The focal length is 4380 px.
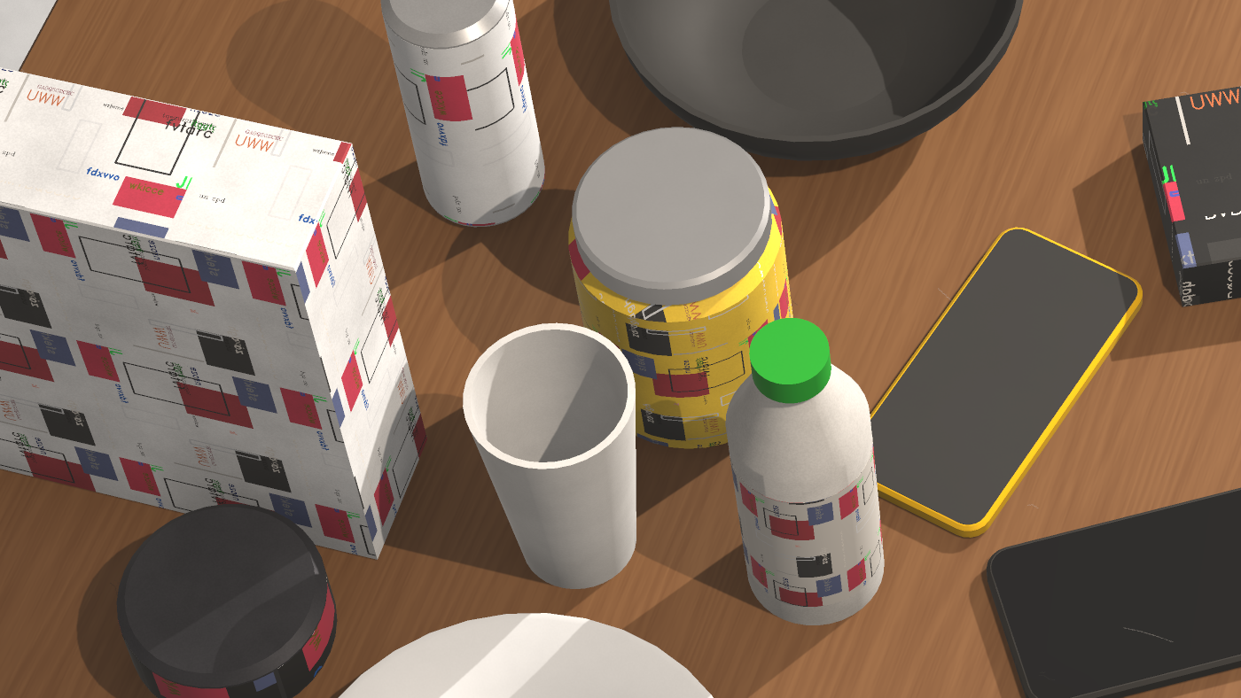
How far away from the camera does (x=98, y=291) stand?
65.97 inches

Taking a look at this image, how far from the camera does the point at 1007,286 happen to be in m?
1.821

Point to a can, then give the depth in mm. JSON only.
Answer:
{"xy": [227, 606], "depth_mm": 1741}

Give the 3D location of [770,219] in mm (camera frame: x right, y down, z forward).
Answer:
(59, -51, 1726)

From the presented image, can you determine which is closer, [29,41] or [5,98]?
[5,98]

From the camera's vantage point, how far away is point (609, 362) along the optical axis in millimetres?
1710

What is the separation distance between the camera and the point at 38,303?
1.699 meters

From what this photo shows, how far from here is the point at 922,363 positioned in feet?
5.918

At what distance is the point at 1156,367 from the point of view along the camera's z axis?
5.910 ft

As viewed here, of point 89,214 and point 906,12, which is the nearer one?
point 89,214

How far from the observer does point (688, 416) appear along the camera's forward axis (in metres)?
1.775

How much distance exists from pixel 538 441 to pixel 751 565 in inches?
3.95

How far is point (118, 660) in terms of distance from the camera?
1773 mm

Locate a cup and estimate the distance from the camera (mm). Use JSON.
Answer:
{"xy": [556, 419], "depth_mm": 1754}

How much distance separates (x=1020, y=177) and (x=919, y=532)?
181mm

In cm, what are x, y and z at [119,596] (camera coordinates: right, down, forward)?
(-20.1, 9.9, 175.2)

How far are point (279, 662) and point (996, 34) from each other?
1.364ft

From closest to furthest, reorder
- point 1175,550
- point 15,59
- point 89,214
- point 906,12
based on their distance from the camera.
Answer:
point 89,214
point 1175,550
point 906,12
point 15,59

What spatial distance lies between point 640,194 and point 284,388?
16.2 cm
